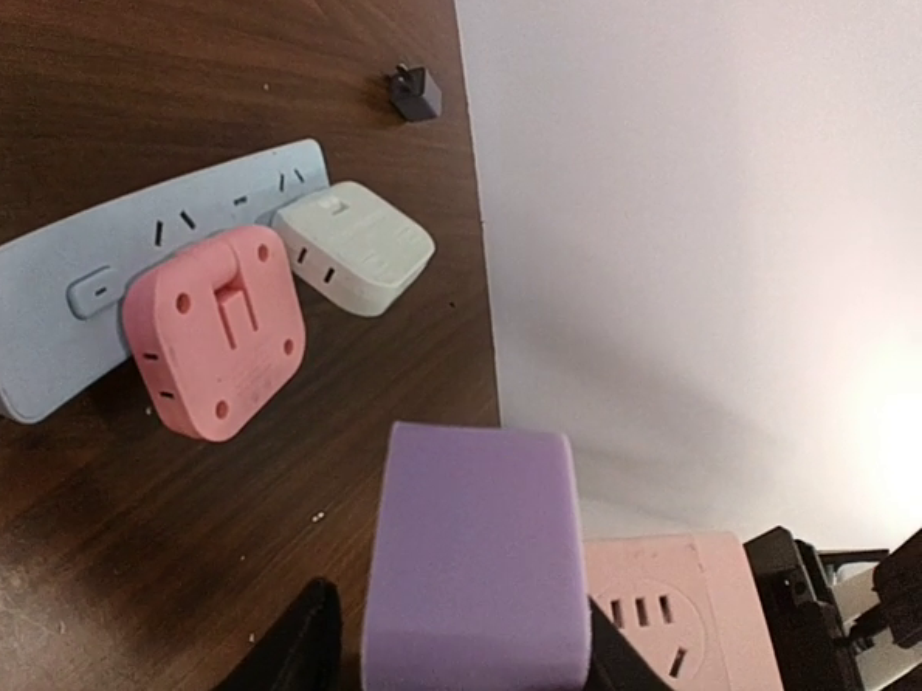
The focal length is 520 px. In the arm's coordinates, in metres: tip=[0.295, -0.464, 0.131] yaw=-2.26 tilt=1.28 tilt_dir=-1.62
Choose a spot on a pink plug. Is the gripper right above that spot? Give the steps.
Pink plug: pixel (214, 327)
Going straight down, the gripper lands at: (88, 521)
Offset right in the picture ~ 0.015 m
Offset up in the picture ~ 0.064 m
Picture right, in the arm's axes = (cos(yaw), sin(yaw)) = (cos(-2.26), sin(-2.26)) = (-0.636, -0.772)
Picture up, in the arm's axes = (-sin(yaw), cos(yaw)) = (0.772, -0.636)
Move = offset right * picture right + offset up * picture up = 0.015 * (-0.636, -0.772) + 0.064 * (0.772, -0.636) = (0.040, -0.052) m
New position = tip + move = (0.295, -0.464) + (0.040, -0.052) = (0.335, -0.516) m
Length of the move = sqrt(0.040**2 + (-0.052)**2) = 0.066 m
Lined up (within 0.02 m)? 0.066 >= 0.02, so no
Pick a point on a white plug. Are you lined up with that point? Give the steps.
White plug: pixel (358, 250)
Going straight down, the gripper lands at: (88, 521)
Offset right in the picture ~ 0.065 m
Offset up in the picture ~ 0.102 m
Picture right, in the arm's axes = (cos(yaw), sin(yaw)) = (cos(-2.26), sin(-2.26)) = (-0.636, -0.772)
Picture up, in the arm's axes = (-sin(yaw), cos(yaw)) = (0.772, -0.636)
Move = offset right * picture right + offset up * picture up = 0.065 * (-0.636, -0.772) + 0.102 * (0.772, -0.636) = (0.037, -0.115) m
New position = tip + move = (0.295, -0.464) + (0.037, -0.115) = (0.332, -0.579) m
Length of the move = sqrt(0.037**2 + (-0.115)**2) = 0.121 m
Lined up (within 0.02 m)? 0.121 >= 0.02, so no
